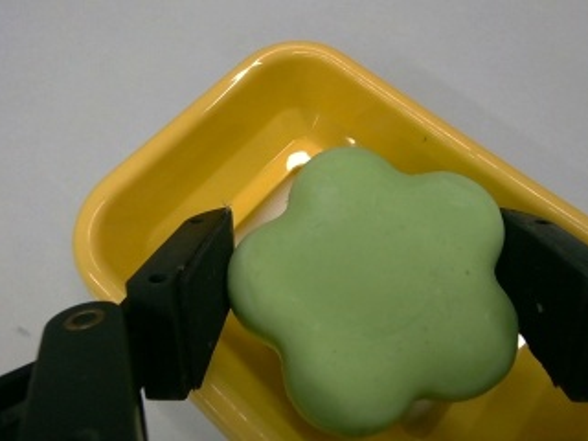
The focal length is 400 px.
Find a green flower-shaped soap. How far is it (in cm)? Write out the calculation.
Pixel: (372, 287)
Endpoints: (326, 150), (417, 401)
Span in the image = √((417 − 326)² + (401 − 150)²) = 267 px
Real span ≈ 5.6 cm
Depth = focal length × real span ÷ span in the image = 400 × 5.6 ÷ 267 = 8.4 cm
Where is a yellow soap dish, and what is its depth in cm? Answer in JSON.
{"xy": [168, 175], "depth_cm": 11.0}
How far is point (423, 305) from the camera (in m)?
0.081
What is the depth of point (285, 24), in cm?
16.9
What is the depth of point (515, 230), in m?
0.082
